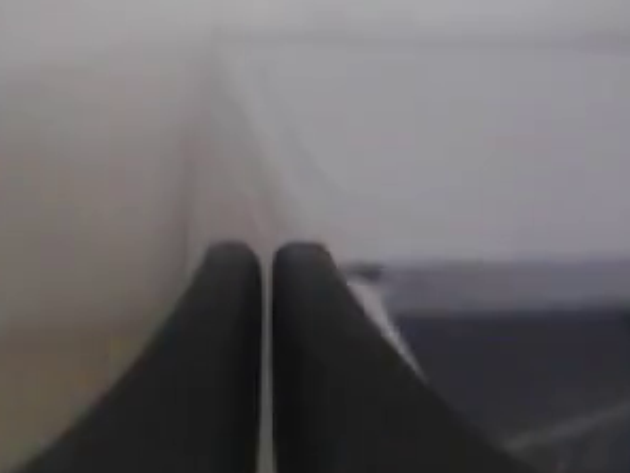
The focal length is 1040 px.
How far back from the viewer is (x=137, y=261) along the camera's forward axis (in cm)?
71.9

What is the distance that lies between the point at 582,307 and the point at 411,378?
39.9 centimetres

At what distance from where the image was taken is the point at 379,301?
435mm

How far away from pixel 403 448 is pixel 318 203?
42.9 cm

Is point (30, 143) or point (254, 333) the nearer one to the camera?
point (254, 333)

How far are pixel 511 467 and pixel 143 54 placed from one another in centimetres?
60.3

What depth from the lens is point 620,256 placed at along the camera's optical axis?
0.496 metres

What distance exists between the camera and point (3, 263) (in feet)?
2.271

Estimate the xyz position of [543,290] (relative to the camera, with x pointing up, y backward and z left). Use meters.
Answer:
(-0.022, -0.461, -0.098)

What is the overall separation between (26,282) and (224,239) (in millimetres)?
176

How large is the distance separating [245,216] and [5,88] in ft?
0.634

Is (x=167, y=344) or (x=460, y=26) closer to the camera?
(x=167, y=344)

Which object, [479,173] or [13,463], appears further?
[13,463]

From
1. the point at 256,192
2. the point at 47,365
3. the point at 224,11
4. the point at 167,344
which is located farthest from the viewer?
the point at 47,365

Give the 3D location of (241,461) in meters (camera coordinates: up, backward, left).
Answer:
(-0.015, -0.073, 0.005)

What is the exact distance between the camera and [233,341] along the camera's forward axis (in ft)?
0.302

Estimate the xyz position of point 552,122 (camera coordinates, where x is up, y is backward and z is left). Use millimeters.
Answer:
(69, -636, -143)

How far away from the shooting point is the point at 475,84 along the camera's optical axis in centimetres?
68.2

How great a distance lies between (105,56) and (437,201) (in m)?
0.247

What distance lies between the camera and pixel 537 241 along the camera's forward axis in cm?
49.9

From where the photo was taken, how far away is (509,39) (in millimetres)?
724

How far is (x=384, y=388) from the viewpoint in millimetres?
85

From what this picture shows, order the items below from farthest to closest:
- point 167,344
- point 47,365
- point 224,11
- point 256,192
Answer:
point 47,365, point 224,11, point 256,192, point 167,344
